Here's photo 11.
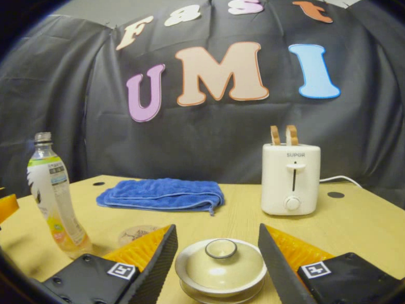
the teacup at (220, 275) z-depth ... 4.1 inches
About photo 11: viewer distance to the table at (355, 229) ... 7.2 inches
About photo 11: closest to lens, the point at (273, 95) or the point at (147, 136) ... the point at (273, 95)
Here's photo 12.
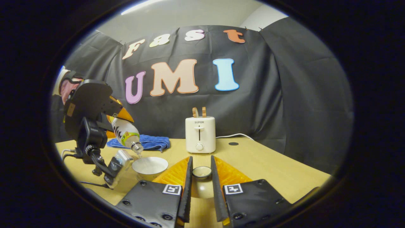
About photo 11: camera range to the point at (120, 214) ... 14.0 inches
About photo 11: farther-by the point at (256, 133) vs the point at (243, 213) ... 10.1 inches
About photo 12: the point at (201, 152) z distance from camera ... 15.9 inches
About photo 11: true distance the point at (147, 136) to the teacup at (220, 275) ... 30.0 inches
